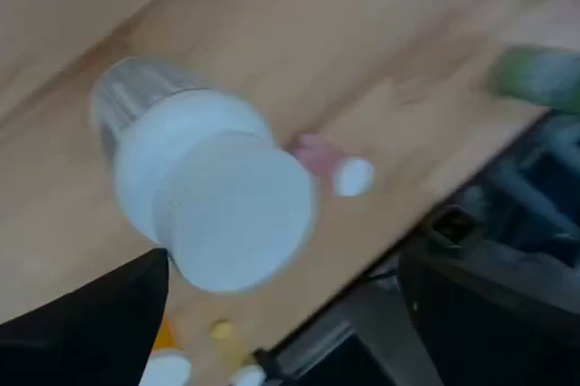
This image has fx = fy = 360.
(1) Sideways distance, fingertips to the white cap seen at (x=354, y=178)?
Solution: right: 5.2 cm
(2) I need the offset from my fingertips to the green bottle along my own left/right, up/down and forward/back axes.
Solution: right: 24.7 cm, then up: 5.2 cm, then forward: 22.9 cm
(3) The white cap seen at (x=354, y=178): still ahead of the fingertips after they advance 20 cm in the direction they face? (Y/N)
Solution: N
